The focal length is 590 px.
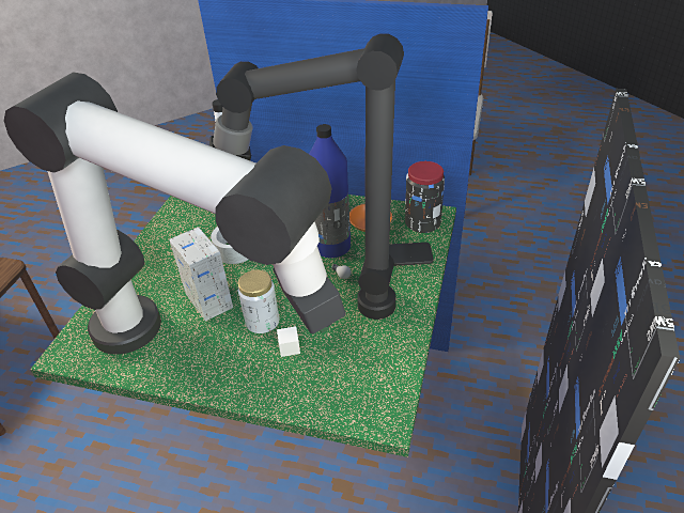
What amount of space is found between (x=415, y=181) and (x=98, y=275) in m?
0.687

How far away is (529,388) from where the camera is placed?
2135mm

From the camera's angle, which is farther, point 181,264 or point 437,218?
point 437,218

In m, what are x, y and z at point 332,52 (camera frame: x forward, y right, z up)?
(1.603, -0.025, 0.550)

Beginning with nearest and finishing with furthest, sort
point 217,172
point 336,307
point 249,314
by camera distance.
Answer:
point 217,172, point 336,307, point 249,314

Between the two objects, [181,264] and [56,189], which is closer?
[56,189]

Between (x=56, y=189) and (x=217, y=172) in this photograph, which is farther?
(x=56, y=189)

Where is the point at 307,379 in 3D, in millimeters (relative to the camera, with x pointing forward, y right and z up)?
(1110, -65, -231)

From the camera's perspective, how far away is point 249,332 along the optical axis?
120.4cm

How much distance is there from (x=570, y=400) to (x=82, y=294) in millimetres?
983

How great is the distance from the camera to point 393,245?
137.7cm

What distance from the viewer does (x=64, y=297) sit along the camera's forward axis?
2.594 meters

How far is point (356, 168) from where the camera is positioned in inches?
72.03

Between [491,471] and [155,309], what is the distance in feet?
4.083

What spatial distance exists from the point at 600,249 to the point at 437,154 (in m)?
0.684

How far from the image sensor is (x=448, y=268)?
6.562ft

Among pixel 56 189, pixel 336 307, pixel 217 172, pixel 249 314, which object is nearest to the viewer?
pixel 217 172

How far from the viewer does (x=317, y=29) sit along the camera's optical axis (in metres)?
1.571

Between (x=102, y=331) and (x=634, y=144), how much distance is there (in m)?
1.059

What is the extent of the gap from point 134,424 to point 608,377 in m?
1.683

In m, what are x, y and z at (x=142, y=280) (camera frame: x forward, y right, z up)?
(1.336, -0.449, -0.054)

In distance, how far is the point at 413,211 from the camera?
4.533ft

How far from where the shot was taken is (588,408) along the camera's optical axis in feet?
3.437
